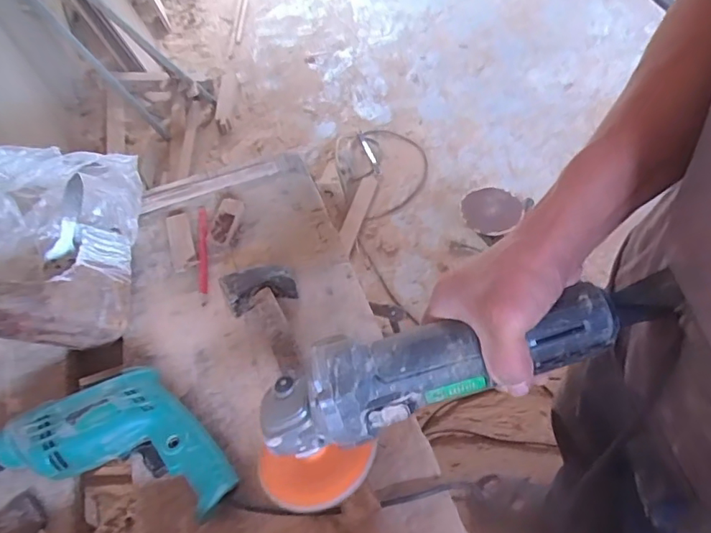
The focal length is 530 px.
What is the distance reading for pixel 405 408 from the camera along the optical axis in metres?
0.37

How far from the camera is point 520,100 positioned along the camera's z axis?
2.18 m

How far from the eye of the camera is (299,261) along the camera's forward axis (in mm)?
723

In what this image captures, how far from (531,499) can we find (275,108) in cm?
161.9

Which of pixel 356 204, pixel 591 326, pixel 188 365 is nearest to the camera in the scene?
pixel 591 326

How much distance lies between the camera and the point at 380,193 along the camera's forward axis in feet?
5.71

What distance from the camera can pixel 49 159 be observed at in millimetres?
675

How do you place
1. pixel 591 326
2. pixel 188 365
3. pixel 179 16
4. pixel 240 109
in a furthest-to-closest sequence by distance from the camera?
pixel 179 16 > pixel 240 109 > pixel 188 365 > pixel 591 326

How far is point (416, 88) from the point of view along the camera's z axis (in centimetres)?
213.3

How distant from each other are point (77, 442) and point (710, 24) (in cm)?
62.6

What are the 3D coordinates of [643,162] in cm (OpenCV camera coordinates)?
(18.4, -6.6, 33.7)

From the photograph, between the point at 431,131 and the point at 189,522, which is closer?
the point at 189,522

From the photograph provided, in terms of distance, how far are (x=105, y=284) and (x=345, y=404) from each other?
427mm

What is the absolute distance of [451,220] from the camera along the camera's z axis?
1.68 metres

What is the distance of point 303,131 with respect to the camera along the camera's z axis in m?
1.99

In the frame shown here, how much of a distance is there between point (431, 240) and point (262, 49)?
45.72 inches

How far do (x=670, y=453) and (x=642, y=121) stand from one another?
314 mm

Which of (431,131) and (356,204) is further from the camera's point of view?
(431,131)

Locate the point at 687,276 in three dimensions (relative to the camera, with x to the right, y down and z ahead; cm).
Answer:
(19.0, 0.6, 30.2)

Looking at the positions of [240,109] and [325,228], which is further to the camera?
[240,109]

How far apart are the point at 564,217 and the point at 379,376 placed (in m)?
0.16

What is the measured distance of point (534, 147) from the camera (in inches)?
75.10

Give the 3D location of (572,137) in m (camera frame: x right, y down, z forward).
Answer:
(0.805, -0.479, 1.963)
